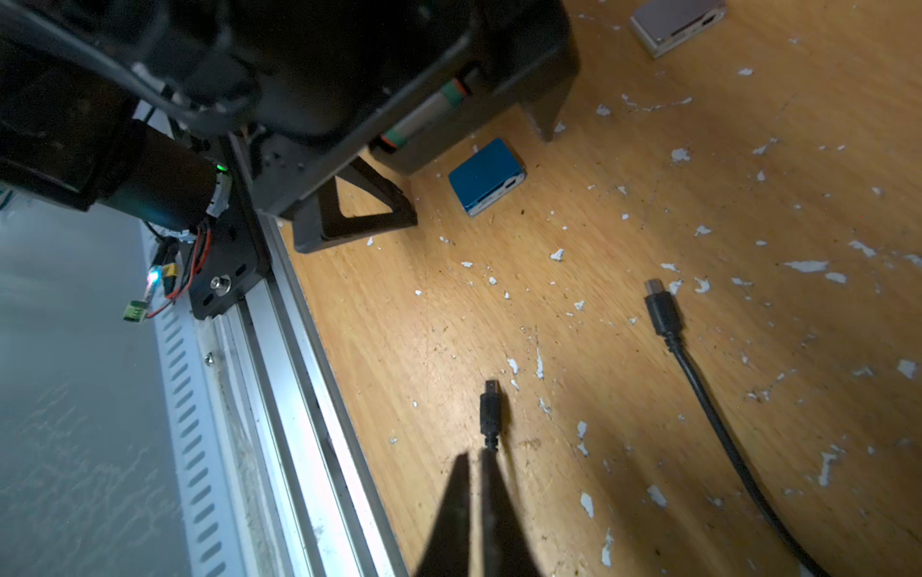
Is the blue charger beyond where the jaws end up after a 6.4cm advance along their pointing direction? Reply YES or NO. YES
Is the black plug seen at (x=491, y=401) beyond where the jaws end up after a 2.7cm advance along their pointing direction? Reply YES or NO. YES
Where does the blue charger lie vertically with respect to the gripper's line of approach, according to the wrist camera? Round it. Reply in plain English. Relative to where the jaws point in the wrist view, the blue charger is 6cm up.
